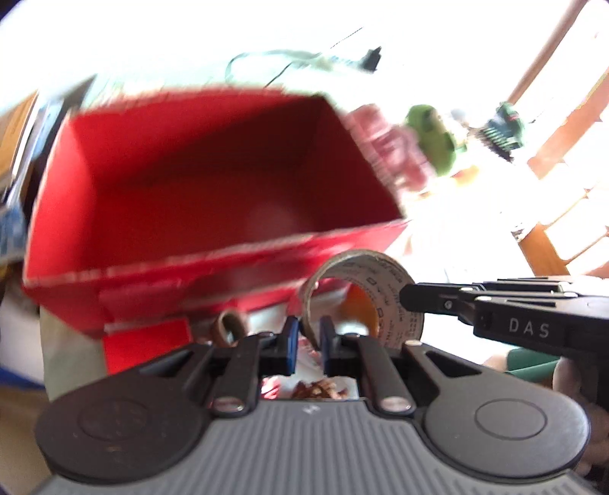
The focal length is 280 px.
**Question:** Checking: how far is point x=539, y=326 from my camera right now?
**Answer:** 8.6 cm.

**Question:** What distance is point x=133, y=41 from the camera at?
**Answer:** 39.5 cm.

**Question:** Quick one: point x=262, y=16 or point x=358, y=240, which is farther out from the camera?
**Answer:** Point x=262, y=16.

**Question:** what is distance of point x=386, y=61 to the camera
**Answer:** 73.6 cm.

